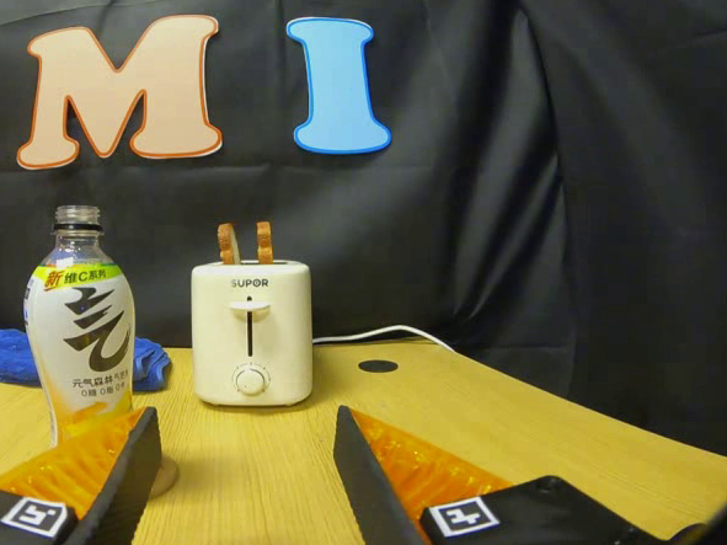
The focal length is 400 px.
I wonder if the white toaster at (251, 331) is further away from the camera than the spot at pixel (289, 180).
No
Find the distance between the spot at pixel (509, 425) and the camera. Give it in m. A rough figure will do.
0.34 metres
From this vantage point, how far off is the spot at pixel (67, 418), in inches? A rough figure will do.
6 inches
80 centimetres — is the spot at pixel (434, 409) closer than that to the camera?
Yes
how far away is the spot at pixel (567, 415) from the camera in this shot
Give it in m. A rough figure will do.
0.35 metres
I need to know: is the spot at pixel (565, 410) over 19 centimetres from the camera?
Yes
